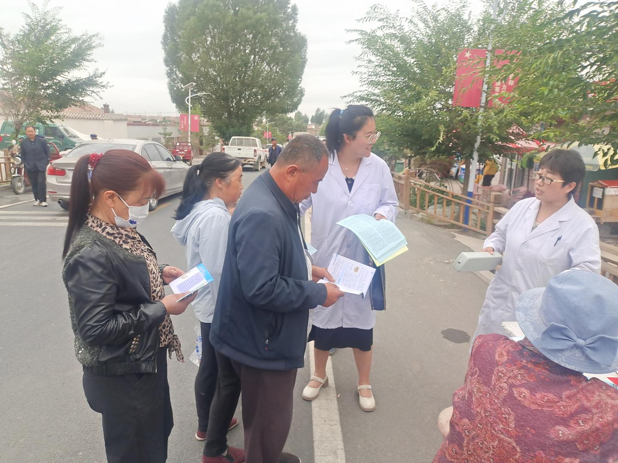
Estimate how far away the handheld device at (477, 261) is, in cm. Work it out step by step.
Edges: (454, 261), (502, 261)
Physical size ≈ 20.5 cm
Apparent size = 502 − 454 = 48 px
Focal length ≈ 450 px
Depth = focal length × physical size ÷ apparent size = 450 × 20.5 ÷ 48 = 192.2 cm
